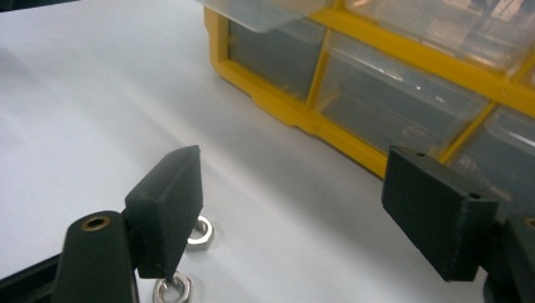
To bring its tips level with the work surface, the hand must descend 0.11 m.
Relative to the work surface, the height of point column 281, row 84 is 0.03 m.
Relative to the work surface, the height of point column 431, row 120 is 0.08 m.
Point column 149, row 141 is 0.00 m above the work surface.
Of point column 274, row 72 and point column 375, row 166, point column 274, row 72 is higher.
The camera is 0.19 m above the work surface.
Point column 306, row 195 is 0.00 m above the work surface.
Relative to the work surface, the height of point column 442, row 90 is 0.10 m.
